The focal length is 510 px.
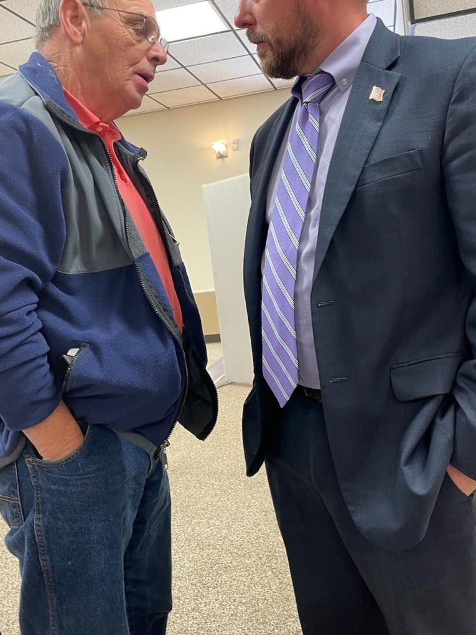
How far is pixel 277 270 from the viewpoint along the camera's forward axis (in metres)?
0.94

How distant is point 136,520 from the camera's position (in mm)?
1098

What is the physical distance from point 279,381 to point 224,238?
124 inches

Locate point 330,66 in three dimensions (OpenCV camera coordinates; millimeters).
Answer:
(170, -459, 916)

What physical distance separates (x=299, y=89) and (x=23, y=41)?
424 cm

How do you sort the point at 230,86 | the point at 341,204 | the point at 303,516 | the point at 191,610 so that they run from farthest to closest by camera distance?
1. the point at 230,86
2. the point at 191,610
3. the point at 303,516
4. the point at 341,204

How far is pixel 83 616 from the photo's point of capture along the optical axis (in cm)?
90

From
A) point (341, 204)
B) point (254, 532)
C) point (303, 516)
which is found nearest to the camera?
point (341, 204)

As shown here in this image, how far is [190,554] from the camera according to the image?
6.69 ft

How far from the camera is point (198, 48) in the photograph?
15.3ft

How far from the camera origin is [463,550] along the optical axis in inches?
33.6

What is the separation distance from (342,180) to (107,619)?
33.5 inches

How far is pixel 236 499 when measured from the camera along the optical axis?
2431 mm

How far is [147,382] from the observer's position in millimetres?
927

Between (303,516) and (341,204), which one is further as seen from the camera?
(303,516)

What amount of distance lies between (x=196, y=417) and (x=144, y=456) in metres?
0.23

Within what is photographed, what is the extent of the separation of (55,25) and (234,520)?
1.94 m

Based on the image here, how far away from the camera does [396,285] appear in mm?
818

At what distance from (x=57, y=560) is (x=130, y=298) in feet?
1.51

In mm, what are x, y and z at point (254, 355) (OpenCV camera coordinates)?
(36, 79, 1073)

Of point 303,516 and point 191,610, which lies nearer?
point 303,516

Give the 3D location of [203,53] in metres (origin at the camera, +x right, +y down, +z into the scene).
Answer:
(-0.33, -2.52, 4.81)

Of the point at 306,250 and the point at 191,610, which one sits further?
the point at 191,610
